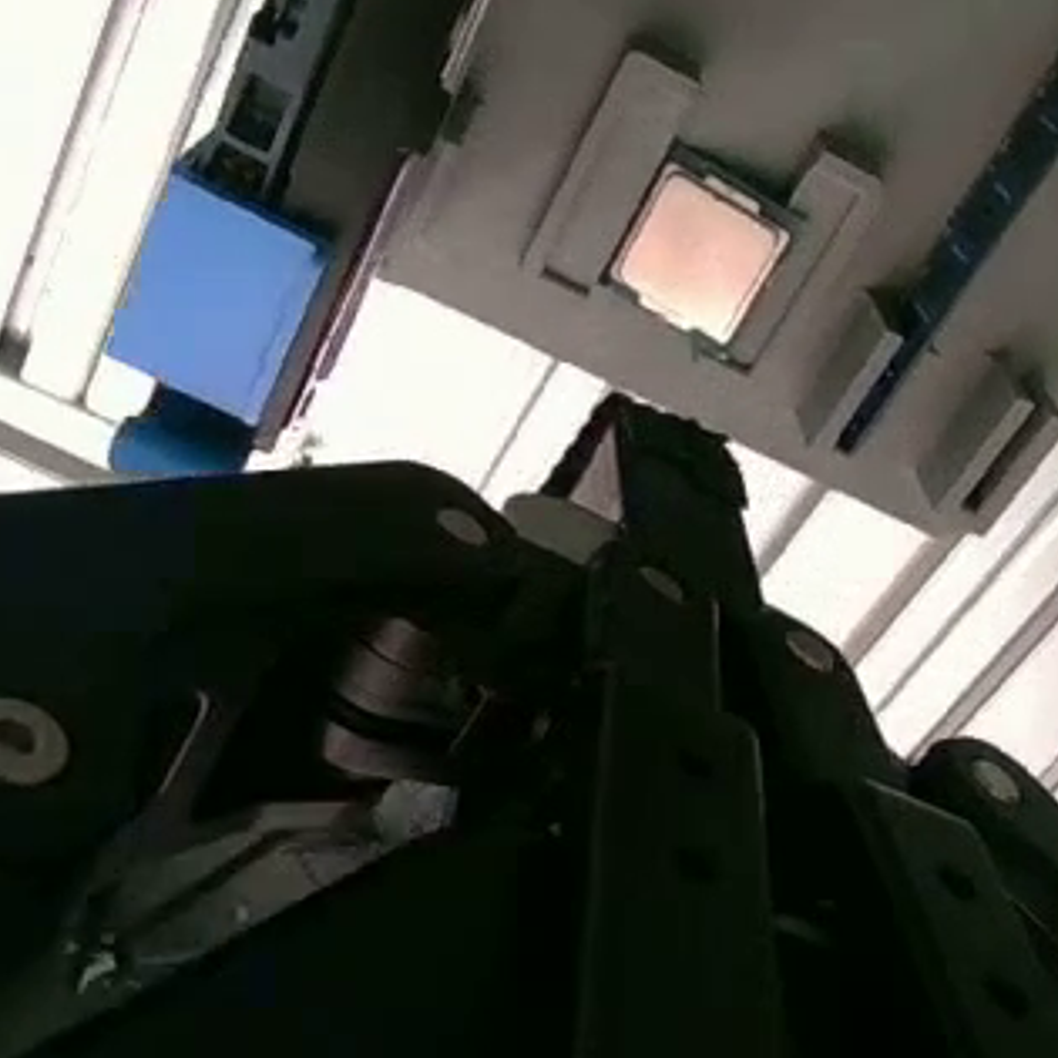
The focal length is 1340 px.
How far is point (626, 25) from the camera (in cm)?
28.6
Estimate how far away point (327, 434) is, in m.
0.352
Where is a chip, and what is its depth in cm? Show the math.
Position in the image: (700, 246)
Endpoints: (665, 317), (730, 199)
Size in the image = sqrt((730 - 665)**2 + (317 - 199)**2) = 135 px
Real size ~ 3.0 cm
Depth = focal length * real size / size in the image = 1340 * 3.0 / 135 = 29.8 cm
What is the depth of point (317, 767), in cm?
10.5
